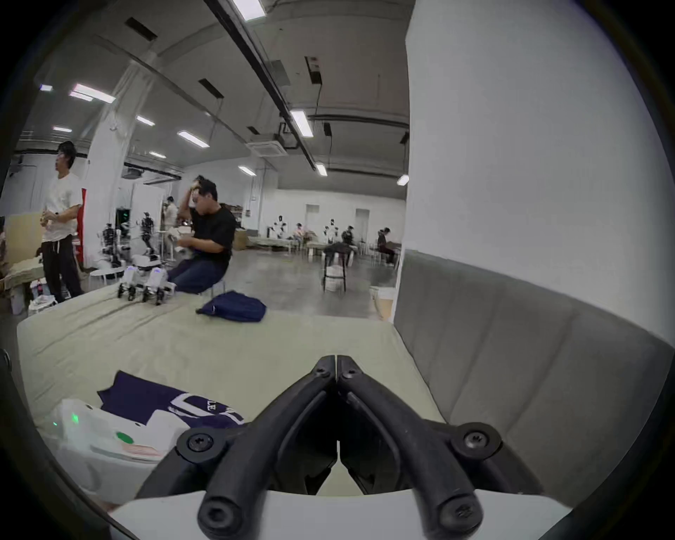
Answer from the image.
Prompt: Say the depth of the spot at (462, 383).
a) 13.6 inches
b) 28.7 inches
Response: a) 13.6 inches

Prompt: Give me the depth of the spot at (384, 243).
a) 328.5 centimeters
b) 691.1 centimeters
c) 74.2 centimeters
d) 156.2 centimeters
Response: b) 691.1 centimeters

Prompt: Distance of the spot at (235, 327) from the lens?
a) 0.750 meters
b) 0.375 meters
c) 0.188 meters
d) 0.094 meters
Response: a) 0.750 meters

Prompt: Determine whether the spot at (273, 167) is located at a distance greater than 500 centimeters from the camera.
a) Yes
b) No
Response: a) Yes

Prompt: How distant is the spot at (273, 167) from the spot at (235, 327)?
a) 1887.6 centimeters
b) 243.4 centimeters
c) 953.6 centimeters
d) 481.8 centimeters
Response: c) 953.6 centimeters

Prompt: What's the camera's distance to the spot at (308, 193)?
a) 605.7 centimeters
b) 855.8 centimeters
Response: b) 855.8 centimeters

